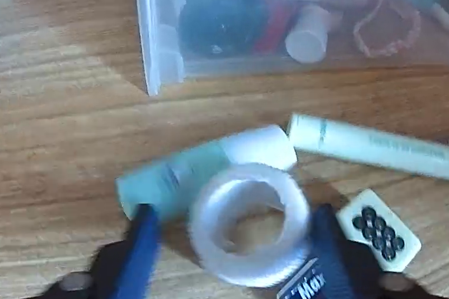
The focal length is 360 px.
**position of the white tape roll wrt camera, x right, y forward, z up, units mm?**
(3, 123, -23)

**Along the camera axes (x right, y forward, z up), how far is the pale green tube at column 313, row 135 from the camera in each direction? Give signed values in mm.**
(32, 150, -6)

